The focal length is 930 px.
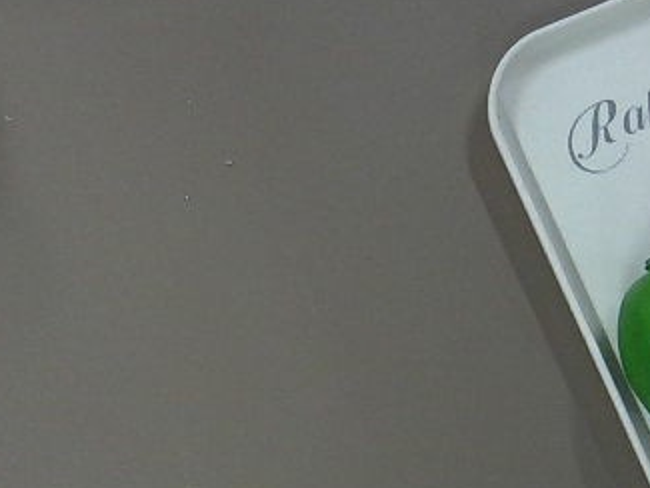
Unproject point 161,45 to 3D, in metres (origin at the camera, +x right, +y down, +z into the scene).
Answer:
(-0.068, -0.082, 0.387)

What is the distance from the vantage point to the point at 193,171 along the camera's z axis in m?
0.381

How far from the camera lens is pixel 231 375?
37.1cm

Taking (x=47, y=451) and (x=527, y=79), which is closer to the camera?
(x=47, y=451)

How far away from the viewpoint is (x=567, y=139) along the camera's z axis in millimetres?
387

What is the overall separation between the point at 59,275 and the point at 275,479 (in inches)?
4.67

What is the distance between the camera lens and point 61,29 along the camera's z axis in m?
0.386

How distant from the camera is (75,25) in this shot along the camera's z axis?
0.386m

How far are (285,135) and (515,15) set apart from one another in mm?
110

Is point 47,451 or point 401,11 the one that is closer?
point 47,451

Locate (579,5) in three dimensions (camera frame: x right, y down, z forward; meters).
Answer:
(0.108, -0.101, 0.396)

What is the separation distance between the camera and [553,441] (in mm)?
373

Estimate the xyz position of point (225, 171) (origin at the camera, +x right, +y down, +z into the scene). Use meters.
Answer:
(-0.041, -0.030, 0.381)

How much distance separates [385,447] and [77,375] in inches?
4.95

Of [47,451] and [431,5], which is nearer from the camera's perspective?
[47,451]

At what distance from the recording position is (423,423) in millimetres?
372

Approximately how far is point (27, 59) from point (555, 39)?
0.218 m

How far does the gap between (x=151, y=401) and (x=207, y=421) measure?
0.077 feet

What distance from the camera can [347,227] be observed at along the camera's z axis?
38.0 centimetres

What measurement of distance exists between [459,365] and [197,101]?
0.152 m

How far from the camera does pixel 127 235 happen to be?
0.376 m
